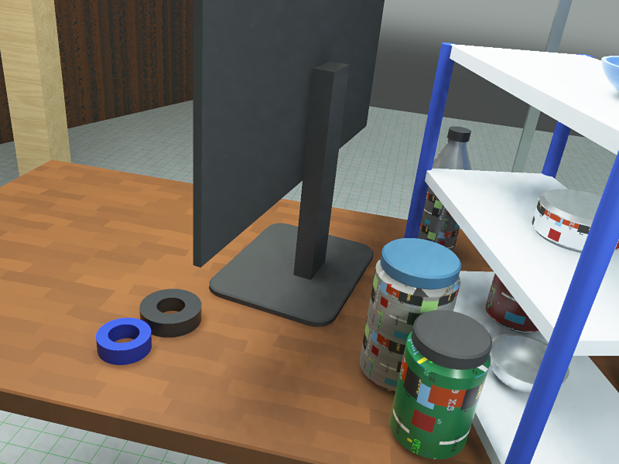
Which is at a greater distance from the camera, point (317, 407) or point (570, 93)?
Point (317, 407).
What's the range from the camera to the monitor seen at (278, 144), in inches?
23.1 inches.
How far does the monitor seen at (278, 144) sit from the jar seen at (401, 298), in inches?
8.0 inches.
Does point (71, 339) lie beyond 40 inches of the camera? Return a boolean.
False
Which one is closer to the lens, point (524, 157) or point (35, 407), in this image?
Point (35, 407).
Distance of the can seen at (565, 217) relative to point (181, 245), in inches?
20.1 inches.
